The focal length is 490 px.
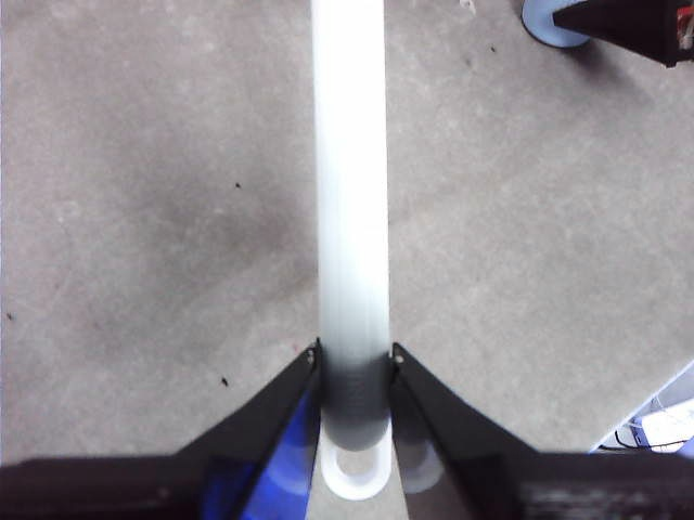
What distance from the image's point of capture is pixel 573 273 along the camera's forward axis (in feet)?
1.05

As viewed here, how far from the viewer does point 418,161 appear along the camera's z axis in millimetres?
331

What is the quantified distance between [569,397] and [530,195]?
0.433 ft

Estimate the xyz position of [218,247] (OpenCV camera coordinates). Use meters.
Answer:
(-0.083, -0.008, 0.297)

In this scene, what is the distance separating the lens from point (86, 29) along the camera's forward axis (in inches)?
13.02

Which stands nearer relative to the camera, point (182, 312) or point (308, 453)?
point (308, 453)

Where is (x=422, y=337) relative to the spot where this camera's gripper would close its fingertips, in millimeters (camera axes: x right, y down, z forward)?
(40, 19, 164)

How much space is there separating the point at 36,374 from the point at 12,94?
17.8 cm

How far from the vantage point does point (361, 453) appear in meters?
0.13

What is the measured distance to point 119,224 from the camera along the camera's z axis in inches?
11.58

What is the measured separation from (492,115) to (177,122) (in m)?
0.21

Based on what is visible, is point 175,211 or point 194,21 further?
point 194,21

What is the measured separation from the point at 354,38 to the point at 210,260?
20.7cm

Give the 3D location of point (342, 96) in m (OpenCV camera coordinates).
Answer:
(-0.003, -0.038, 0.114)

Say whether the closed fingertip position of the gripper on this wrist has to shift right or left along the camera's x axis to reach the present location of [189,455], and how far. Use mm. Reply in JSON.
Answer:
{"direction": "left", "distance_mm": 24}

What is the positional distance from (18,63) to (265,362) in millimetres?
252

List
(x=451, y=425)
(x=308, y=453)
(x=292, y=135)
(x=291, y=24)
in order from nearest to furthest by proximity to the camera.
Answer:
(x=451, y=425), (x=308, y=453), (x=292, y=135), (x=291, y=24)

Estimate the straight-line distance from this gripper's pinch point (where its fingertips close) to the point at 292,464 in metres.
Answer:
0.04

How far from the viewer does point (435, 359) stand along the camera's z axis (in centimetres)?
29.4

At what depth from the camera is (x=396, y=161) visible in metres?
0.33

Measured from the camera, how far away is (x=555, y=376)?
0.982ft

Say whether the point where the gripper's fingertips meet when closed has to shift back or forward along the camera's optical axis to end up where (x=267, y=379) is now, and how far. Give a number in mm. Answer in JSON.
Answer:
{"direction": "forward", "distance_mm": 145}

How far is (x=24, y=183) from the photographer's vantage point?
0.29m

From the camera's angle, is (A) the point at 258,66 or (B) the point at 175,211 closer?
(B) the point at 175,211

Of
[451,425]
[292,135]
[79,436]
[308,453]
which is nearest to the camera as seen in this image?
[451,425]

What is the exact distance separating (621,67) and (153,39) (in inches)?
13.46

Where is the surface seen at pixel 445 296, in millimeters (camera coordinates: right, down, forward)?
(56, 22, 306)
